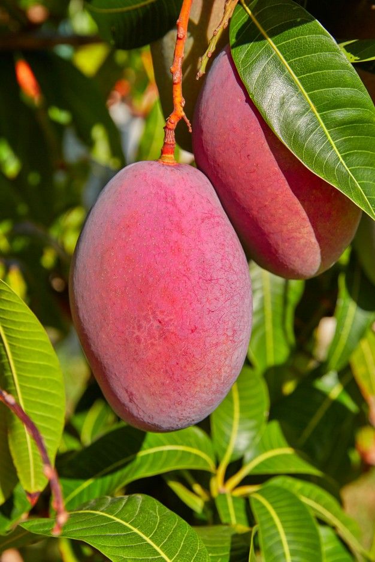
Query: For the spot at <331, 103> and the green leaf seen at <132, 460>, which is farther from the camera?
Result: The green leaf seen at <132, 460>
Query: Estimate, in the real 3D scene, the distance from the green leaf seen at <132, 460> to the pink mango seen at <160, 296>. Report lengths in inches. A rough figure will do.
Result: Around 6 inches
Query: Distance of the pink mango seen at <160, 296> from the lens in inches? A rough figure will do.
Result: Around 16 inches
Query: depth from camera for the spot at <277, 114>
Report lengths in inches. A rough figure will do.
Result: Around 16 inches
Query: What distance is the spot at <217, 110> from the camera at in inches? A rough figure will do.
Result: Around 17 inches
